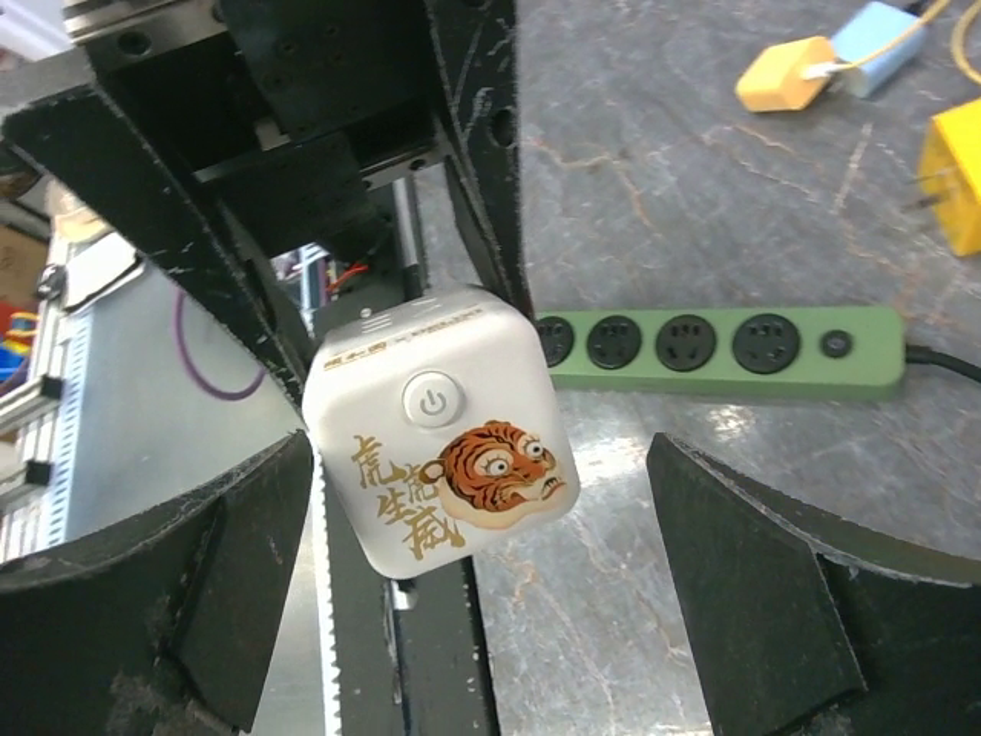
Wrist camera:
Operator: Sideways bump of the plug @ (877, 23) with the gripper: trailing edge is left or right, camera view? Return JSON.
Robot: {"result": "left"}
Operator: Suppose the image is mirrored so that its top and bottom trade places. Is the green power strip then on the right or left side? Return JSON.
Robot: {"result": "right"}
Operator: If the gripper ignored the item closer to the image's bottom edge, which of the plug or the green power strip would it pick? Return JSON.
Robot: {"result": "the plug"}
Operator: For the quickest grab of the plug, should the gripper parked at the right or left edge of the picture be used? Return JSON.
Robot: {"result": "right"}
Operator: From the viewpoint of someone looking out from the camera, is the green power strip on their left or right? Return JSON.
Robot: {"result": "right"}
Operator: Suppose a haze effect is added that grows stronger toward the bottom of the picture; which of the green power strip or the plug looks hazier? Return JSON.
Robot: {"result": "the green power strip"}
